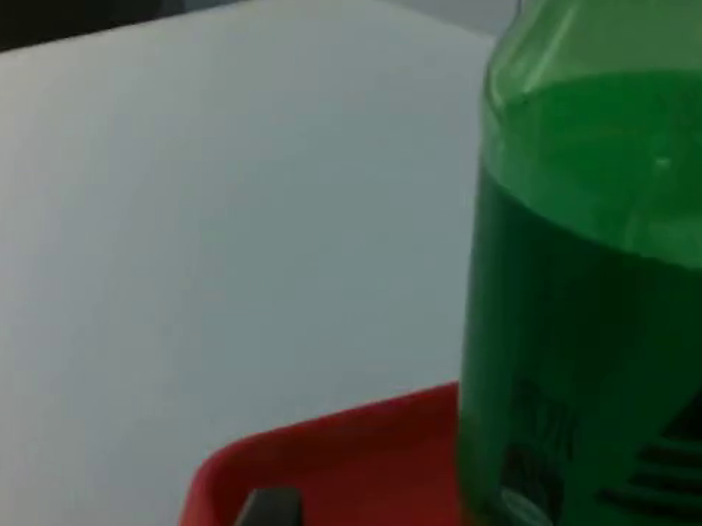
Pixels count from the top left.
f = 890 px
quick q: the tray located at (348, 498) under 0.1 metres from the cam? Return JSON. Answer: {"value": false}
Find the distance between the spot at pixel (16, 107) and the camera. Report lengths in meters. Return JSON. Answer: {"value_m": 0.560}
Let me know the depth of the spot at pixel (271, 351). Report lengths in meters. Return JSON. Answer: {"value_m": 0.342}
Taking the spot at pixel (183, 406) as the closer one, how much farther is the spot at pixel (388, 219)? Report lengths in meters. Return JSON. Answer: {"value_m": 0.122}
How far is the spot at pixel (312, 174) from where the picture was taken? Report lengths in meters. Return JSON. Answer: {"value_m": 0.479}
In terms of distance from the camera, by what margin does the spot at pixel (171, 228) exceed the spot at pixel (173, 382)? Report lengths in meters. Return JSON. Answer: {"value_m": 0.102}
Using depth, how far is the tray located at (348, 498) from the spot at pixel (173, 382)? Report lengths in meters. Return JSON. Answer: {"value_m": 0.090}
